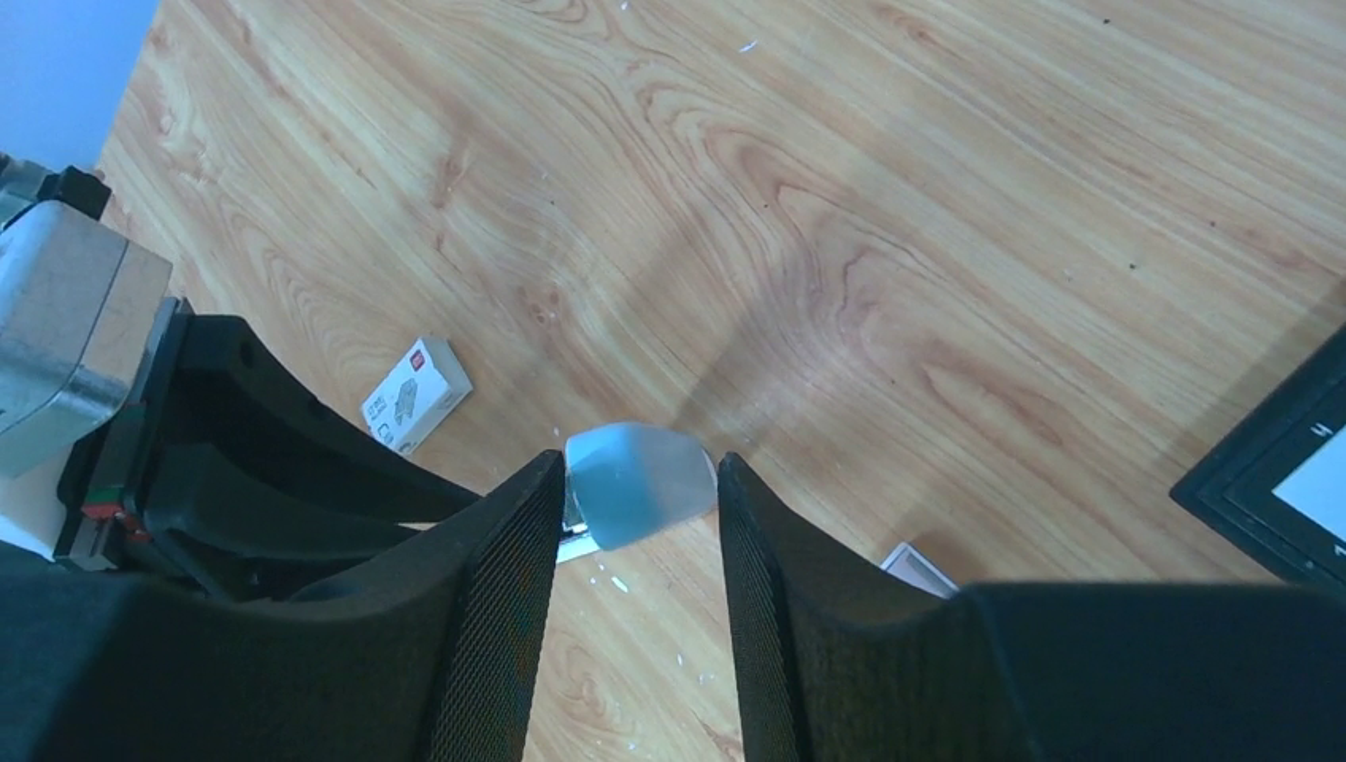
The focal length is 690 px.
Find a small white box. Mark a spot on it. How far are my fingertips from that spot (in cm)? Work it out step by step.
Where the fingertips would meet: pixel (639, 467), depth ≈ 14.9 cm
Small white box: pixel (423, 389), depth ≈ 31.6 cm
Ahead = object depth − fingertip depth = 31.6 − 14.9 = 16.7 cm
Right of the fingertips ≈ -10.7 cm
Down from the fingertips ≈ -1.4 cm
Total distance = √(ahead² + right² + down²) = √(16.7² + (-10.7)² + (-1.4)²) = 19.9 cm
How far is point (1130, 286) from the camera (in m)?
0.20
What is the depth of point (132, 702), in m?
0.03
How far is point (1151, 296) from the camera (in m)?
0.20
